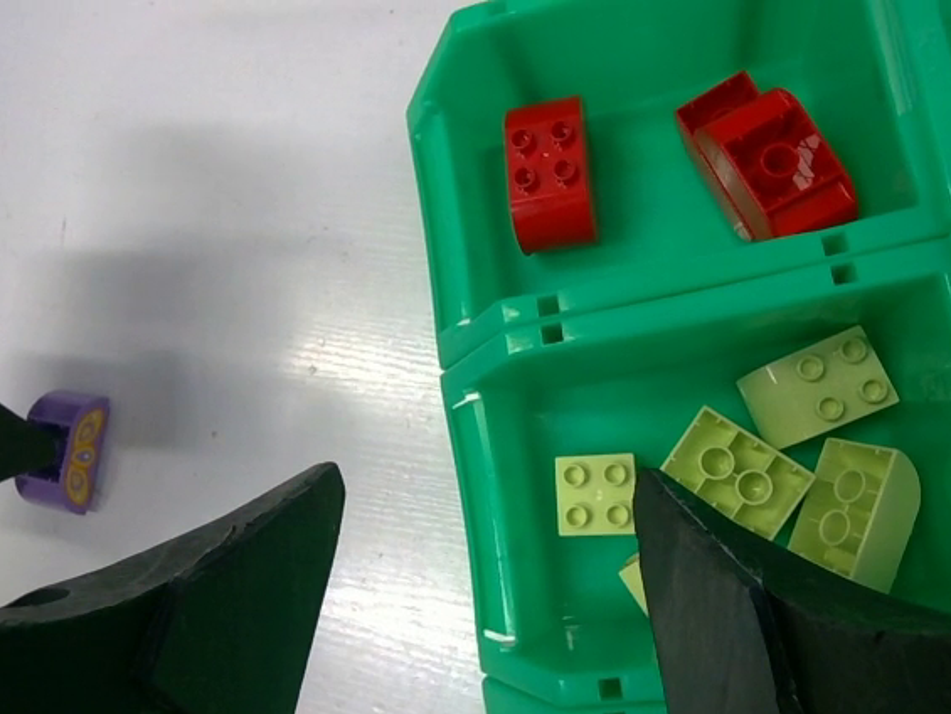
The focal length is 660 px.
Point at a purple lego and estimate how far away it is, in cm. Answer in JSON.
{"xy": [78, 416], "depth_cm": 33.4}
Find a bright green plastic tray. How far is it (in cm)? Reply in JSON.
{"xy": [589, 349], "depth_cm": 21.8}
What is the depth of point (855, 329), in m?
0.240
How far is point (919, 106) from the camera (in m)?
0.189
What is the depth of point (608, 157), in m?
0.294
